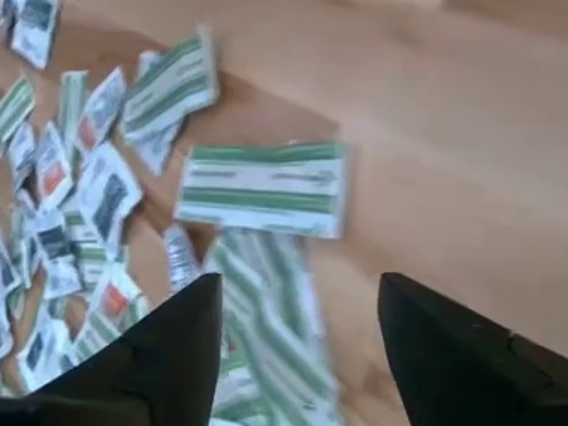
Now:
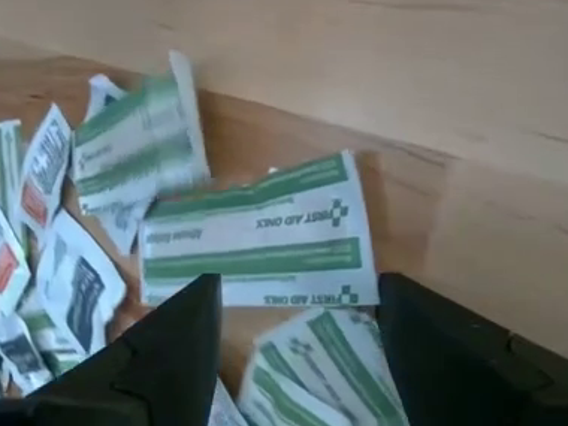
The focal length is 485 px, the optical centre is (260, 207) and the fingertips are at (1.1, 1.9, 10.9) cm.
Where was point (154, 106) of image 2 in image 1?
[184, 61]
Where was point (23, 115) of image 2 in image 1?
[90, 70]
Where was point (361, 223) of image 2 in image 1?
[341, 187]
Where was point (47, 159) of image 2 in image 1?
[103, 103]
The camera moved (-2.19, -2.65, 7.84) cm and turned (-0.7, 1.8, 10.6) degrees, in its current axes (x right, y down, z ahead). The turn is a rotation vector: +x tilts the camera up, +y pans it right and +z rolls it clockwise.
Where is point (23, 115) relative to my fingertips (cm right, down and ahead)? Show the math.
In image 1: (90, 70)
Lens distortion: small
Without the rotation = (90, 70) rotated by (0.7, -1.8, -10.6) degrees = (49, 97)
Parallax in x = 49 − 23 = 26 px
Pixels from centre = 49 − 260 = -211 px
Depth = (focal length × move right − pixels from centre × move ahead) ÷ parallax = (485 × (-2.19) − (-211) × 7.84) ÷ 26 = (-1062.15 − (-1654.24)) ÷ 26 = 592.09 ÷ 26 = 22.8 cm
Right of the camera = (x − centre x) × depth ÷ focal length = (23 − 260) × 22.8 ÷ 485 = -11.1 cm
Down from the camera = (y − centre y) × depth ÷ focal length = (115 − 207) × 22.8 ÷ 485 = -4.3 cm
Offset = (right, down, depth) − fingertips = (-11.1, -4.3, 22.8) − (1.1, 1.9, 10.9) = (-12.2, -6.2, 11.9) cm
Between the fingers? no
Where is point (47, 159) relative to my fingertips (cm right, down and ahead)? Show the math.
In image 1: (103, 103)
Lens distortion: small
Without the rotation = (103, 103) rotated by (0.7, -1.8, -10.6) degrees = (68, 128)
Parallax in y = 128 − 159 = -31 px
Pixels from centre = 128 − 207 = -79 px
Depth = (focal length × move down − pixels from centre × move ahead) ÷ parallax = (485 × (-2.65) − (-79) × 7.84) ÷ (-31) = (-1285.25 − (-619.36)) ÷ (-31) = -665.89 ÷ (-31) = 21.5 cm
Right of the camera = (x − centre x) × depth ÷ focal length = (47 − 260) × 21.5 ÷ 485 = -9.4 cm
Down from the camera = (y − centre y) × depth ÷ focal length = (159 − 207) × 21.5 ÷ 485 = -2.1 cm
Offset = (right, down, depth) − fingertips = (-9.4, -2.1, 21.5) − (1.1, 1.9, 10.9) = (-10.5, -4.0, 10.6) cm
Between the fingers? no
